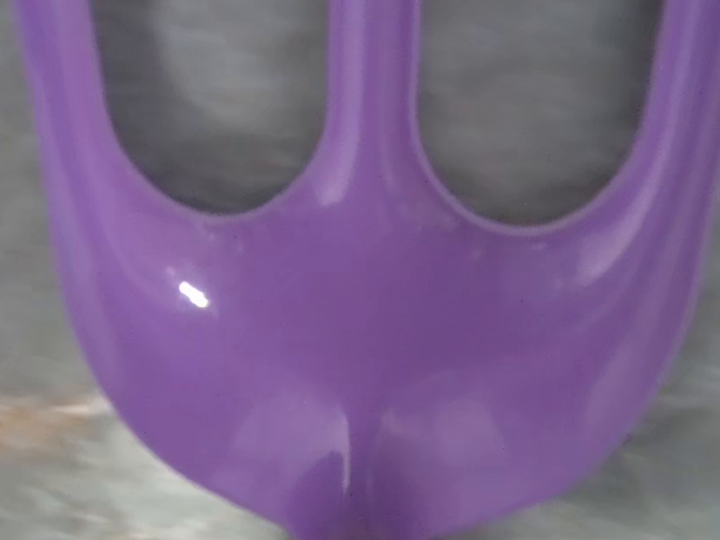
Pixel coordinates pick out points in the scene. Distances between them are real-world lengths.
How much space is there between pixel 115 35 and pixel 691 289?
0.07m

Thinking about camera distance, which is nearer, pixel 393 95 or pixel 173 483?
pixel 393 95

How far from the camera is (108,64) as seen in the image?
67 millimetres

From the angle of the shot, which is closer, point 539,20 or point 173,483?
point 539,20

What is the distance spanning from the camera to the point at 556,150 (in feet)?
0.22

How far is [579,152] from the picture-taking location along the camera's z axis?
0.07m

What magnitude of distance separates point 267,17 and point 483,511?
0.07m

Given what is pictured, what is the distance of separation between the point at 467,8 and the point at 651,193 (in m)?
0.03

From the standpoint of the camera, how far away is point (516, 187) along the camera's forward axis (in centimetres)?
6.9

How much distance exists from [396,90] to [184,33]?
0.02 metres

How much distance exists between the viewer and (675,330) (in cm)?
7.2

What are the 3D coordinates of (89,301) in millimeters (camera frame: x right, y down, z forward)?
(-35, 4, 75)

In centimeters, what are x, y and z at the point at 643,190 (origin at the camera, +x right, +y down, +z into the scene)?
(3.1, -0.8, 6.6)

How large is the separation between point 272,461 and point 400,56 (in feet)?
0.17

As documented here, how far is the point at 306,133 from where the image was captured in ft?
0.22

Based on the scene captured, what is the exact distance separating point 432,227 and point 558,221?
0.01 m

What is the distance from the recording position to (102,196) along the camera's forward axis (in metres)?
0.07

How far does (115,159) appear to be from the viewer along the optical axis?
0.226 ft

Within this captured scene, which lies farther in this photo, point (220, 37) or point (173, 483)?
point (173, 483)

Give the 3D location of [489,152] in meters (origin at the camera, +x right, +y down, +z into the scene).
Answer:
(0.014, -0.012, 0.068)

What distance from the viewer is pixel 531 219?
70mm
